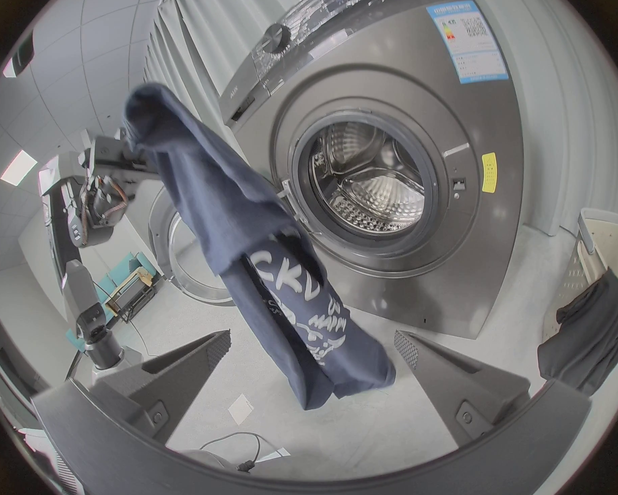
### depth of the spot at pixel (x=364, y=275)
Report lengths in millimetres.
483

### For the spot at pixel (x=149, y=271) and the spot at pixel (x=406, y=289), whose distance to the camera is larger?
spot at pixel (x=149, y=271)

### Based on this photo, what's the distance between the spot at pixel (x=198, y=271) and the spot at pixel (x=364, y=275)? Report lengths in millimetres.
505

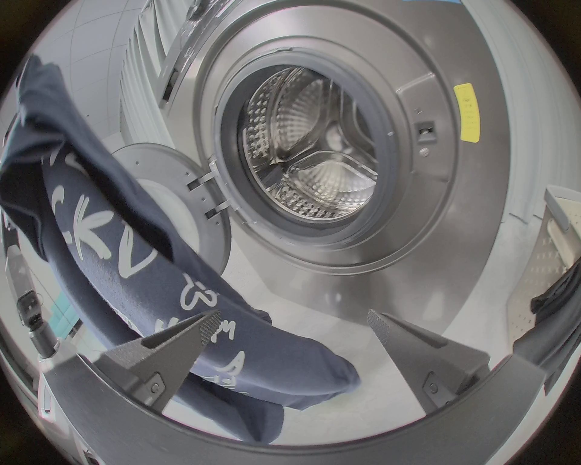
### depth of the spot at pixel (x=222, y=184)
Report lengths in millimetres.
355

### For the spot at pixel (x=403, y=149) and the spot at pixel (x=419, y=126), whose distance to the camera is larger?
spot at pixel (x=403, y=149)

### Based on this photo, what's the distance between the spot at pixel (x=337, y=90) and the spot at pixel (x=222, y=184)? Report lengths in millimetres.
405

